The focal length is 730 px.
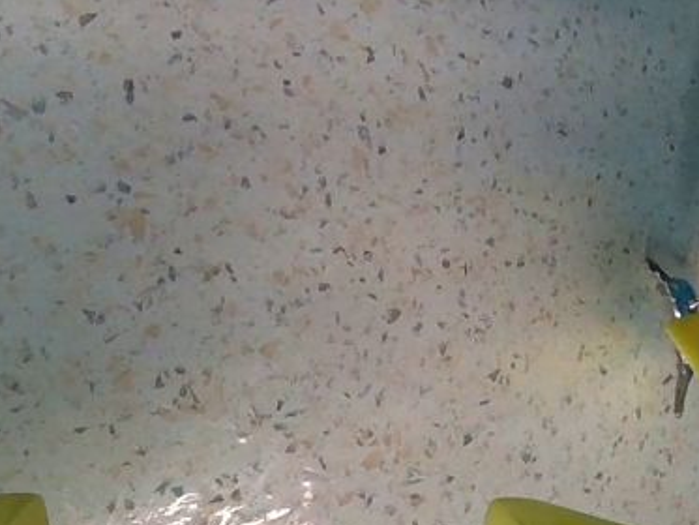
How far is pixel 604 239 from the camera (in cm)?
22.0

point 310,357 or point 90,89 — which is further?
point 310,357

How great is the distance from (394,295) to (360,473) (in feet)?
0.134

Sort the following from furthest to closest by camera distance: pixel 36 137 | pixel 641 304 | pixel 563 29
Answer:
1. pixel 641 304
2. pixel 563 29
3. pixel 36 137

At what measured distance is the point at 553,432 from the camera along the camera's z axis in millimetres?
206

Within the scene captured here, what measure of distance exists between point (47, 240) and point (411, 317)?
0.086 m

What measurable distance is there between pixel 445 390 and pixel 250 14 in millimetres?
98

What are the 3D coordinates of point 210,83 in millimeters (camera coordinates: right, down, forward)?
(-27, -35, 141)

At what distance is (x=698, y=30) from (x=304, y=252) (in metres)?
0.173

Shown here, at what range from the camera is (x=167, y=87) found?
0.443ft

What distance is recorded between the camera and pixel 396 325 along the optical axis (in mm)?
171

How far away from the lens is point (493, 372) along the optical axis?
19.1 centimetres

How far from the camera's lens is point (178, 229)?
0.137 meters

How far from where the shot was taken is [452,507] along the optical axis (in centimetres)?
18.2

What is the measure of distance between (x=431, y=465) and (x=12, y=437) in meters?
0.099

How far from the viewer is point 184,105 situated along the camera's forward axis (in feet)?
0.451

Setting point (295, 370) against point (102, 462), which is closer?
point (102, 462)

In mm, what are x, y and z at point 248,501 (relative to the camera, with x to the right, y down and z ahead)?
(-21, 48, 146)

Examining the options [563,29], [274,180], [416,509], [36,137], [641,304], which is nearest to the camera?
[36,137]

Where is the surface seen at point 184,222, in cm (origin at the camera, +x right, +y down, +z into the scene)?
(-3.2, -0.8, 13.7)

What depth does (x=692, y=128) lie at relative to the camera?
250 millimetres

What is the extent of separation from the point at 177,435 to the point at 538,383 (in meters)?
0.106

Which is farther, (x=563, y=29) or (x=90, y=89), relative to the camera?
(x=563, y=29)
